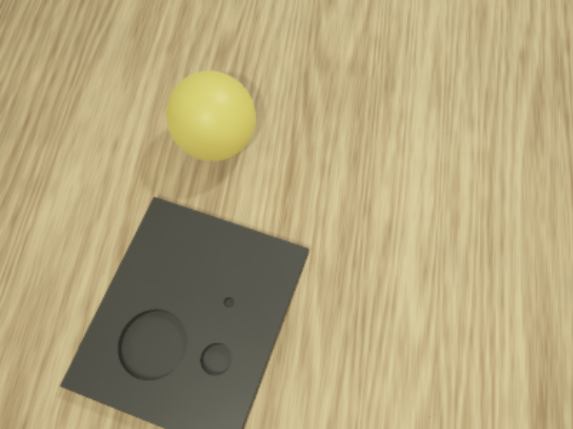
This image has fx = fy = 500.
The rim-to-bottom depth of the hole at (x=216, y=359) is 0.7 cm.
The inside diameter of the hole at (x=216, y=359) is 1.8 cm.
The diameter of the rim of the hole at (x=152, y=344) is 3.9 cm.
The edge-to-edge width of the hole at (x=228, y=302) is 0.6 cm.
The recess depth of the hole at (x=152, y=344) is 0.6 cm.
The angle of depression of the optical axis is 69 degrees.
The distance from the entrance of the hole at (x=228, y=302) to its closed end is 0.4 cm.
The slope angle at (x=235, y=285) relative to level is 0 degrees.
